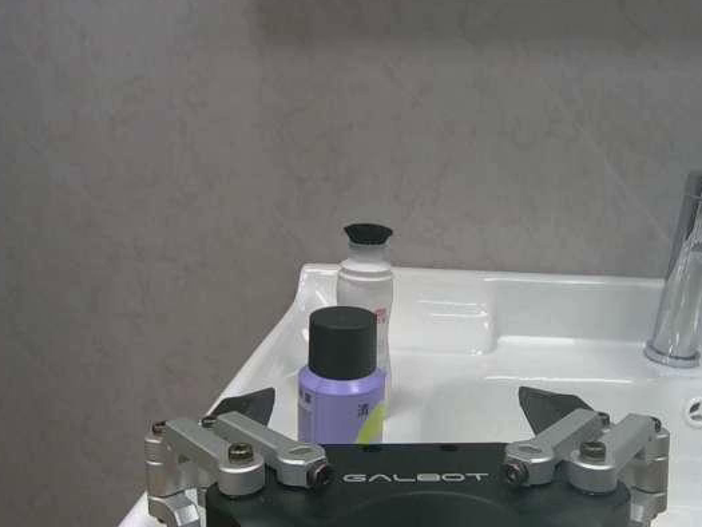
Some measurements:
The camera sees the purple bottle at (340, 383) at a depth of 24 cm.
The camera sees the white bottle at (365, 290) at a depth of 36 cm.
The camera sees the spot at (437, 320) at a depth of 55 cm.
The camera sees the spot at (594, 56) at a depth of 53 cm.
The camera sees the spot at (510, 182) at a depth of 57 cm.
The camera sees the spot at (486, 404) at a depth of 48 cm.
